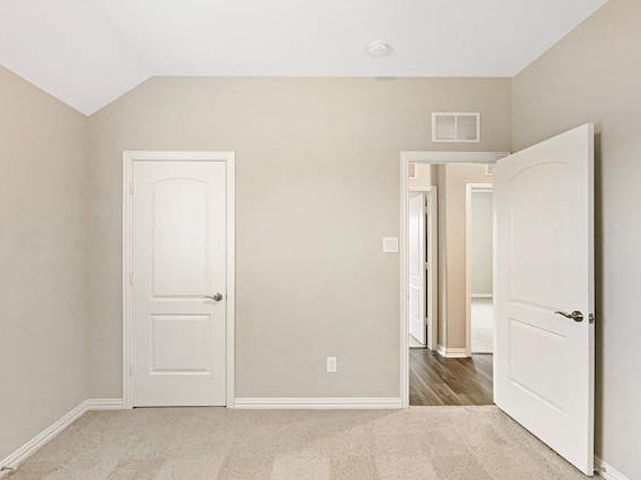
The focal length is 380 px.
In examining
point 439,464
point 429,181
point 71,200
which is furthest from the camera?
point 429,181

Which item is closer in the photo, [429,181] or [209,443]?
[209,443]

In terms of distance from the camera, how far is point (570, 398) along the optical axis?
231 cm

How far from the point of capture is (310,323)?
3073mm

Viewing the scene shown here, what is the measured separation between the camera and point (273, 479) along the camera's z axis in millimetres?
2162

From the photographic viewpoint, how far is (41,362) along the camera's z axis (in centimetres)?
248

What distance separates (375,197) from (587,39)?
1654 millimetres

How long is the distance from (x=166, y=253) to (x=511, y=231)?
2675 mm

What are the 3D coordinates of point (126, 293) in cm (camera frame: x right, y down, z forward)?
(-156, 43, 300)

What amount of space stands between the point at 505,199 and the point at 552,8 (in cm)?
126

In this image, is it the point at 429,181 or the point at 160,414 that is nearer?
the point at 160,414

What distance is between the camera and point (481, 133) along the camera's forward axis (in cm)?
312

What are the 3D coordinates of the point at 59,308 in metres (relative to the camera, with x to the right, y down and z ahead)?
(-1.88, 0.49, 2.66)

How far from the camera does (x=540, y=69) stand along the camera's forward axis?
9.08 feet

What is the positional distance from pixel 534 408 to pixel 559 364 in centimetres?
44

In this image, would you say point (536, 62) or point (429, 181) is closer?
point (536, 62)

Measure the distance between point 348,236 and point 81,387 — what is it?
95.2 inches

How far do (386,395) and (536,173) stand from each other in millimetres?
2001

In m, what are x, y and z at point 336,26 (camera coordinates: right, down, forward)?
(0.10, -1.36, 2.36)

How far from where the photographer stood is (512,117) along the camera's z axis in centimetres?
313

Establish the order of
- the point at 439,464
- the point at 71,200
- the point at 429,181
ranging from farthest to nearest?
the point at 429,181
the point at 71,200
the point at 439,464

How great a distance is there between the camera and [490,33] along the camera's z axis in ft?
8.10

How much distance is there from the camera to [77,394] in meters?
2.88
